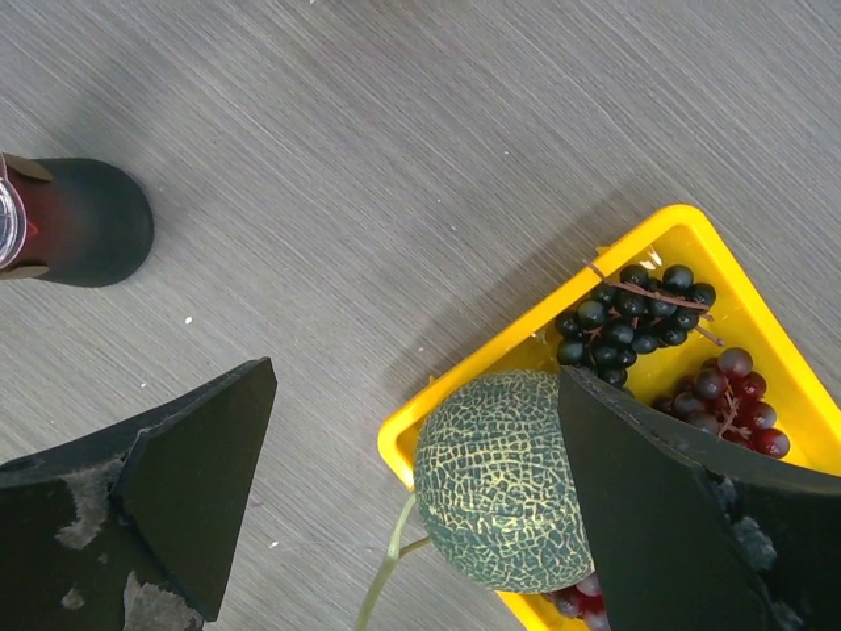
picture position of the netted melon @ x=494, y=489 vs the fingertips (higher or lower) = lower
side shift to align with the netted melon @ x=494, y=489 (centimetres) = right: 4
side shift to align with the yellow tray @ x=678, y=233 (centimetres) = right: 16
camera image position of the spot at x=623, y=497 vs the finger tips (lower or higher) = lower
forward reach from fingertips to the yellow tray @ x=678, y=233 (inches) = 6
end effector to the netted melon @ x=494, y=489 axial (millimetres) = 10
